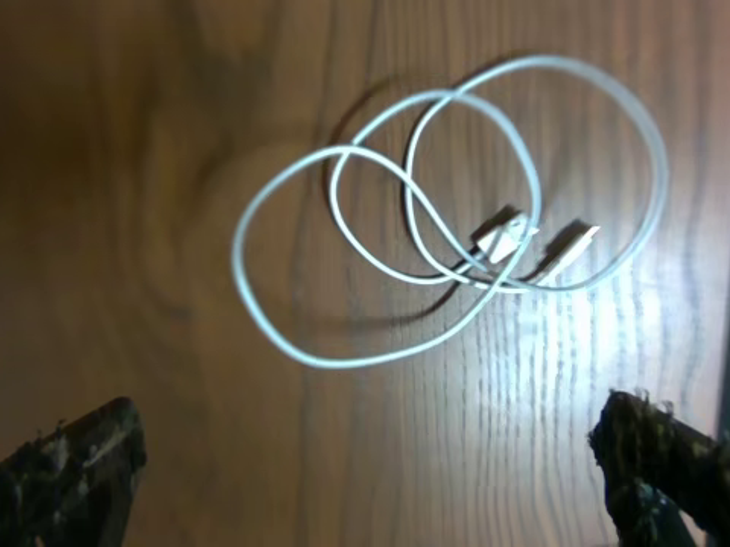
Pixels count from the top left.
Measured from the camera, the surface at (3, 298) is 22.9 cm away.
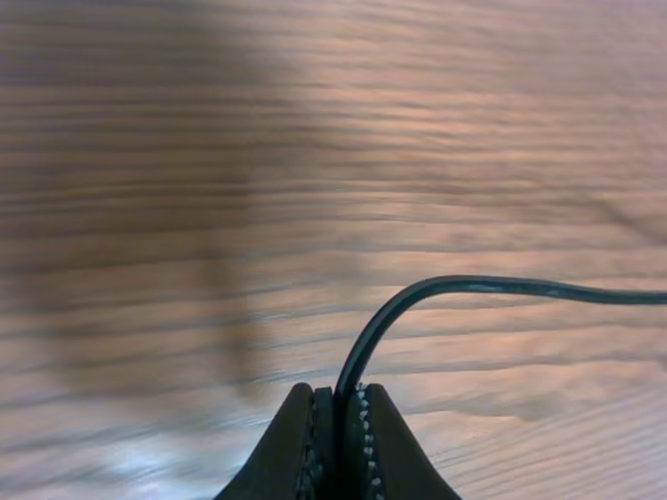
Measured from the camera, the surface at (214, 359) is 14.8 cm away.
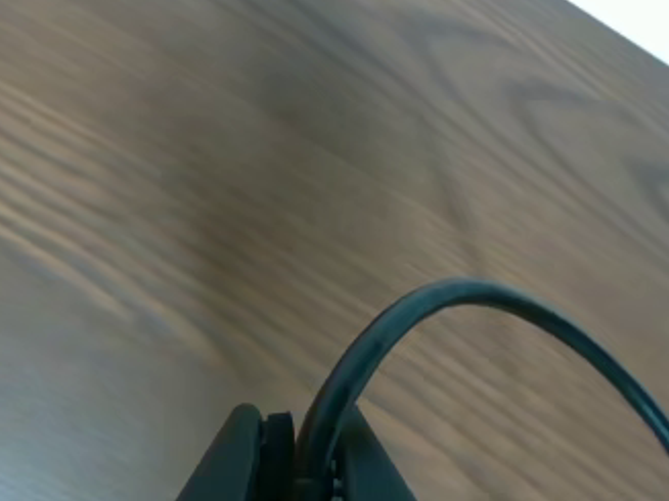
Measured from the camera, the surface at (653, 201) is 47.0 cm away.
